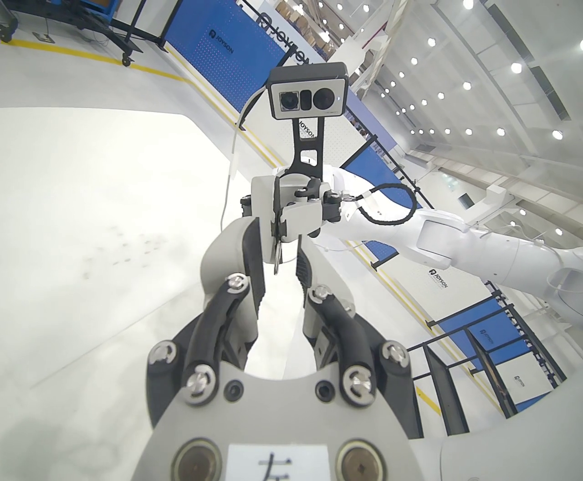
point [357, 7] depth estimate (metres): 5.10
point [241, 87] distance to camera (metres): 2.75
point [268, 124] camera distance (metres): 2.89
distance from camera to point [379, 182] (metres): 2.87
farther from lens, point [475, 367] or point [145, 88]: point [475, 367]
point [340, 161] distance to camera (metres): 2.89
